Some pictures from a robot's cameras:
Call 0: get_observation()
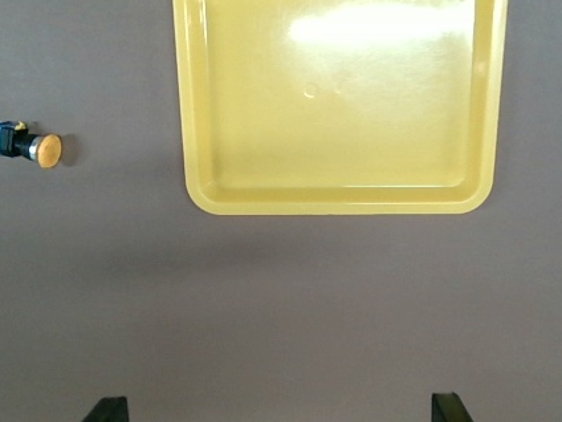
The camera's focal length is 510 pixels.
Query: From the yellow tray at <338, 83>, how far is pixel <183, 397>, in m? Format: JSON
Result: {"value_m": 0.436}
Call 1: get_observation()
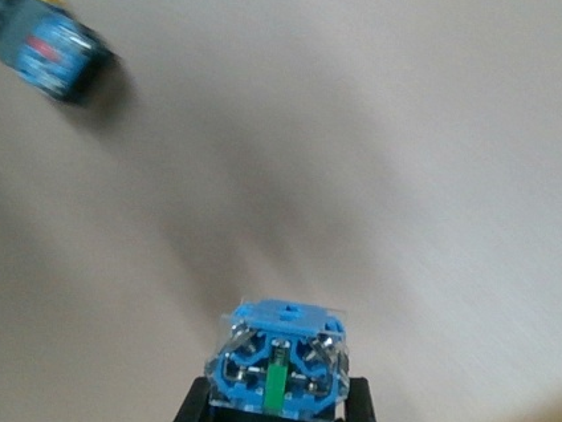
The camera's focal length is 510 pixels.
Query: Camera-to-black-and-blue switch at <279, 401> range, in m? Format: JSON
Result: {"value_m": 0.122}
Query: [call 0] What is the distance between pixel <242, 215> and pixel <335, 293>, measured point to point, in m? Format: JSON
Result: {"value_m": 0.143}
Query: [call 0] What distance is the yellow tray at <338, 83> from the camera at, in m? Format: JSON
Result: {"value_m": 0.550}
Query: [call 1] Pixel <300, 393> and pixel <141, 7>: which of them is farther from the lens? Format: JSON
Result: {"value": "pixel <141, 7>"}
